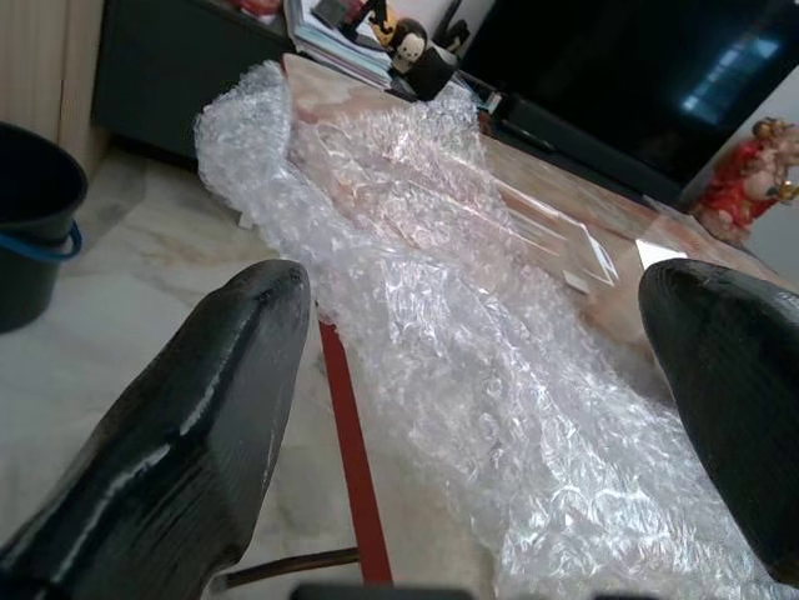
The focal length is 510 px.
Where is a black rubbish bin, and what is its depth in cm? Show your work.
Pixel: (43, 181)
Endpoints: (43, 139), (43, 311)
Span in pixels = 311 - 139 = 172 px
True span ≈ 29.2 cm
Depth = focal length · true span / span in pixels = 510 · 29.2 / 172 = 86.6 cm
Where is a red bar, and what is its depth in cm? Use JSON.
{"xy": [376, 568], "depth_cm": 14.0}
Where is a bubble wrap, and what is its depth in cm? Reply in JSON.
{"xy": [551, 436], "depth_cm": 16.1}
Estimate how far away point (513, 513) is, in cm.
14.5
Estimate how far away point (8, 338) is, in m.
0.882
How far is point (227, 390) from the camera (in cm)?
6.1
